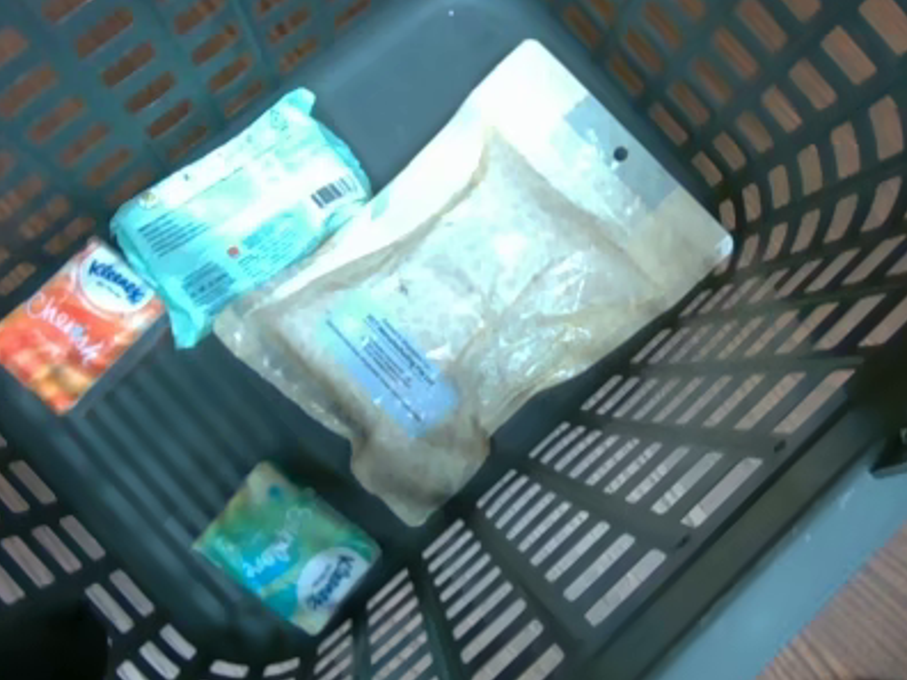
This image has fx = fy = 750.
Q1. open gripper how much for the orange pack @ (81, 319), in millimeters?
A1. 48 millimeters

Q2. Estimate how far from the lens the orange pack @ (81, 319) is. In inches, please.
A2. 13.7 inches

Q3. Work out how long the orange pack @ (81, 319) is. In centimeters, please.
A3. 7.1 centimeters

